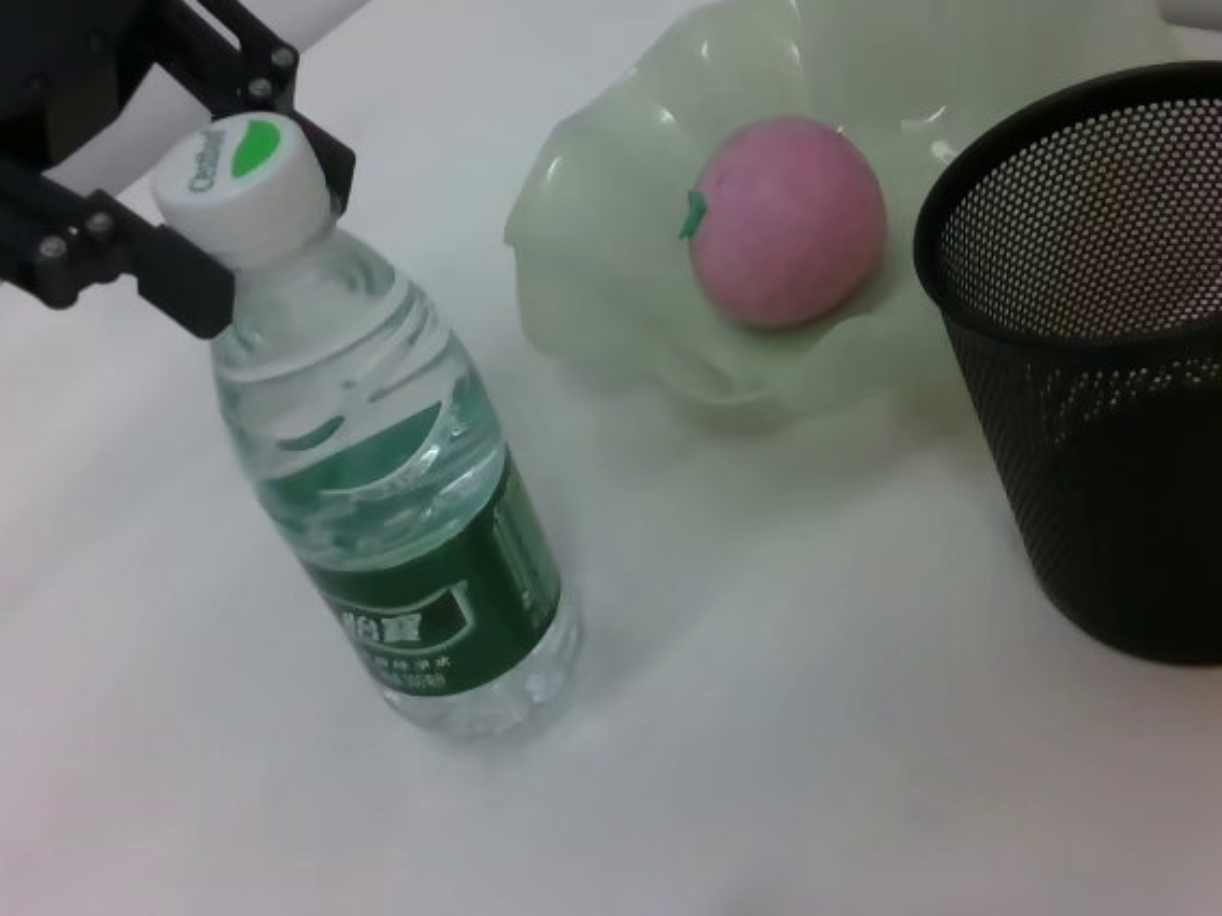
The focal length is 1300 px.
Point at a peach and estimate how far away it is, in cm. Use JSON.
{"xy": [787, 223], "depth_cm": 38.9}
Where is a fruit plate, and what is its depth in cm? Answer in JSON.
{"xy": [979, 33], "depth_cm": 44.1}
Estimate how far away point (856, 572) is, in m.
0.348
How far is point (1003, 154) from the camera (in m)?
0.283
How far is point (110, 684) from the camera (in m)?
0.452
